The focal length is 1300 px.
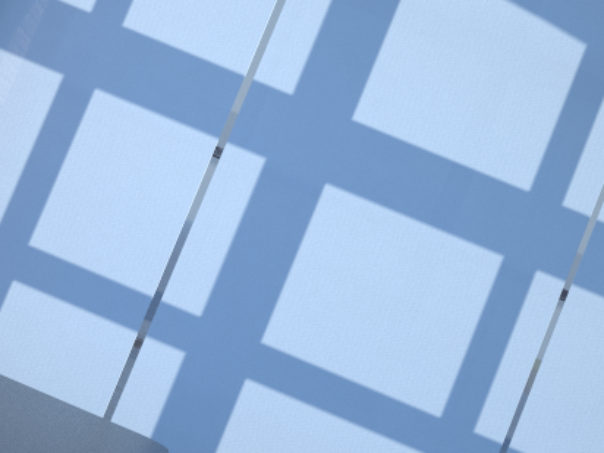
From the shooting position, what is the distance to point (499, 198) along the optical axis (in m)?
4.76

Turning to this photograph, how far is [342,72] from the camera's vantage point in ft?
15.6

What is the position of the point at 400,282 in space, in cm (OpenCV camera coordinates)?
(35, 20, 472)

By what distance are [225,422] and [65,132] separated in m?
1.19

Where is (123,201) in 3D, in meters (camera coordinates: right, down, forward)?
(-0.65, -0.09, 4.68)

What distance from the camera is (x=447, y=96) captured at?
476 centimetres

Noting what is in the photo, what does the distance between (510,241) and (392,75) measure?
2.41 ft

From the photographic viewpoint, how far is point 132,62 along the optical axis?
15.4 ft

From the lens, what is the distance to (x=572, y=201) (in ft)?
15.6

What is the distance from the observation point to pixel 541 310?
4747 millimetres

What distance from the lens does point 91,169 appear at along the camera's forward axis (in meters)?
4.68

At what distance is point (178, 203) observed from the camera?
4689 millimetres

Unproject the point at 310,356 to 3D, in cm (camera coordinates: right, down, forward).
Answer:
(3, 46, 469)

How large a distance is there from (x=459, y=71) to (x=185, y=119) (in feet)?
3.33

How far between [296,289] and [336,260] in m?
0.18

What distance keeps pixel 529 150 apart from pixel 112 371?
170cm

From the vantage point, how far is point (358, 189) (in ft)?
15.5

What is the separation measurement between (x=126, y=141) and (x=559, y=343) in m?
1.71
